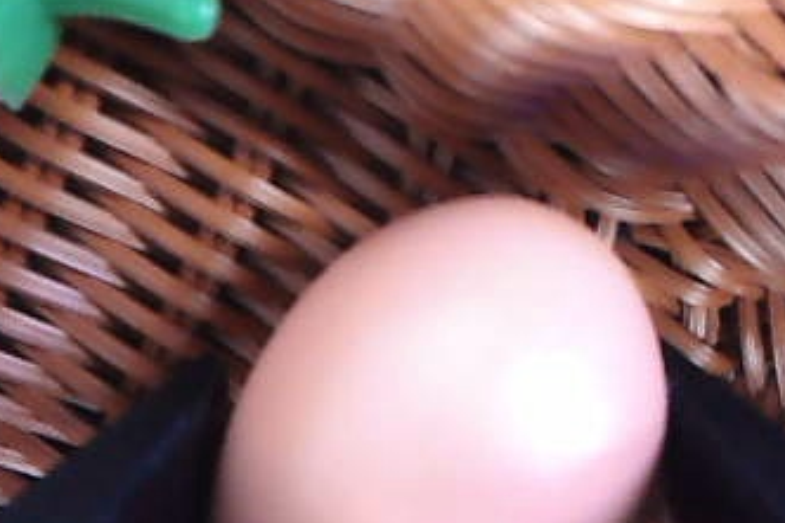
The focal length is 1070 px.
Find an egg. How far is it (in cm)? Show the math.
Position in the image: (448, 427)
Endpoints: (228, 441), (660, 441)
Span in the image = 660 − 228 = 432 px
True span ≈ 4.2 cm
Depth = focal length × true span / span in the image = 1070 × 4.2 / 432 = 10.4 cm
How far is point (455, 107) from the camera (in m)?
0.126
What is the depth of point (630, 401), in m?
0.102
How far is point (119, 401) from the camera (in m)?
0.133
